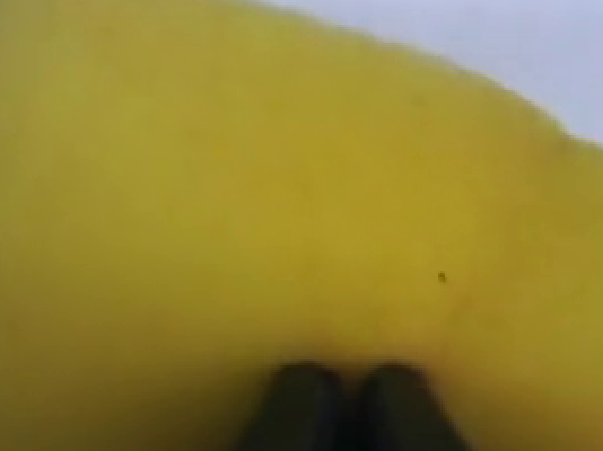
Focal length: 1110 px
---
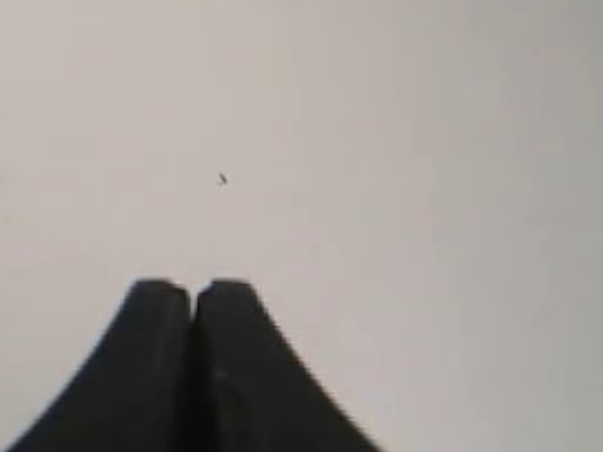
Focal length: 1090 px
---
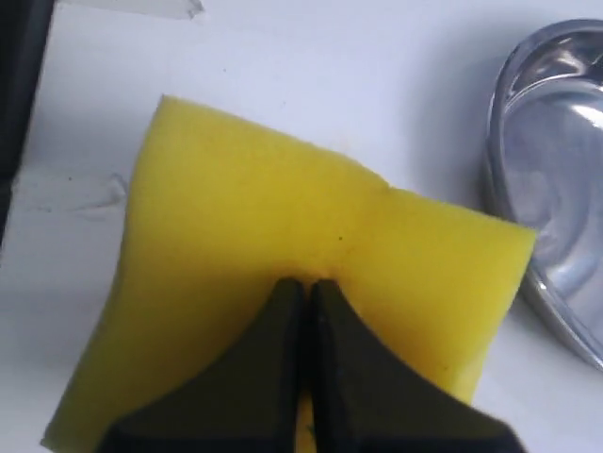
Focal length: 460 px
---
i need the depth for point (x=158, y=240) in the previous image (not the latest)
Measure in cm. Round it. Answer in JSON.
{"result_cm": 40}
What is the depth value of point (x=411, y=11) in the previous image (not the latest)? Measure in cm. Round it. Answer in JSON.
{"result_cm": 56}
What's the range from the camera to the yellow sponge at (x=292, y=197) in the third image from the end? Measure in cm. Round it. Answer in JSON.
{"result_cm": 13}
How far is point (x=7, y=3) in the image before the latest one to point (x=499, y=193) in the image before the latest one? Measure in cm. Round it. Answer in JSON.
{"result_cm": 25}
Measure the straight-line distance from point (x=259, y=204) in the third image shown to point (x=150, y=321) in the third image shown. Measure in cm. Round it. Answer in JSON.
{"result_cm": 4}
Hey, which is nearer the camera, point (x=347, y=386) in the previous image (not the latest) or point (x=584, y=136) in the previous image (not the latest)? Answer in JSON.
{"result": "point (x=347, y=386) in the previous image (not the latest)"}
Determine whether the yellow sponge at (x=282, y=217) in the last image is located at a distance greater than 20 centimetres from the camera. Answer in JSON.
{"result": false}
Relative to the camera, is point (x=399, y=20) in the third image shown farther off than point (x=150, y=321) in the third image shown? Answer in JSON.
{"result": true}
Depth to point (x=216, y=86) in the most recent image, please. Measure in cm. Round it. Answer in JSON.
{"result_cm": 24}
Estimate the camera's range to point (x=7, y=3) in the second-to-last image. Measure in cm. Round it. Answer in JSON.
{"result_cm": 51}
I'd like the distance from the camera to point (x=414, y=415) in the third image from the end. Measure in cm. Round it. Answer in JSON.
{"result_cm": 10}
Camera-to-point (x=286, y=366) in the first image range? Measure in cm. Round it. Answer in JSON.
{"result_cm": 12}
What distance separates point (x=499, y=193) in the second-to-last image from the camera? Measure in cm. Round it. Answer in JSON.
{"result_cm": 45}
